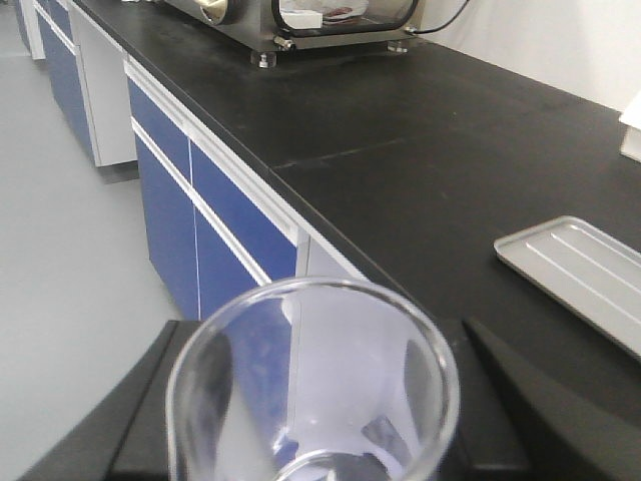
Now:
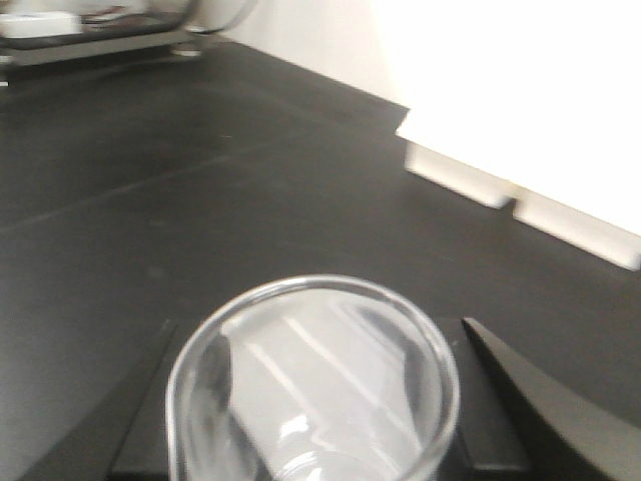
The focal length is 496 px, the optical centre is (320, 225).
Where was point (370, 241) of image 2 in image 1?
[600, 196]
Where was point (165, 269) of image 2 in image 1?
[447, 194]
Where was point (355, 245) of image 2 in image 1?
[588, 197]
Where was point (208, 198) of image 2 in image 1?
[459, 154]
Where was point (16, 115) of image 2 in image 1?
[296, 86]
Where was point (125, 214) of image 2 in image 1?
[403, 158]
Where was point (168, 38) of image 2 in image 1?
[389, 35]
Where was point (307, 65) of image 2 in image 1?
[504, 64]
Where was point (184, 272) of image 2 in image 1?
[461, 198]
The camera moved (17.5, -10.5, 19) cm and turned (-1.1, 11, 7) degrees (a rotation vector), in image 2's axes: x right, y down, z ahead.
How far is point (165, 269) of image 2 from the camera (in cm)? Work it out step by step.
In image 1: (447, 194)
Lens distortion: small
Corrected for the turn = (447, 194) rotated by (1.1, -11, -7) degrees = (344, 176)
Shift in x = 344 - 165 = 179 px
Pixels from centre = 344 - 320 = 24 px
Depth = (focal length × move right - pixels from centre × move ahead) / shift = (496 × 17.5 - 24 × 19) / 179 = (8680 - 456) / 179 = 8224 / 179 = 45.9 cm
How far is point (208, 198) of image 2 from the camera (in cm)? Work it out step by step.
In image 1: (459, 154)
Lens distortion: small
Corrected for the turn = (459, 154) rotated by (1.1, -11, -7) degrees = (351, 136)
Shift in x = 351 - 208 = 143 px
Pixels from centre = 351 - 320 = 31 px
Depth = (focal length × move right - pixels from centre × move ahead) / shift = (496 × 17.5 - 31 × 19) / 143 = (8680 - 589) / 143 = 8091 / 143 = 56.6 cm
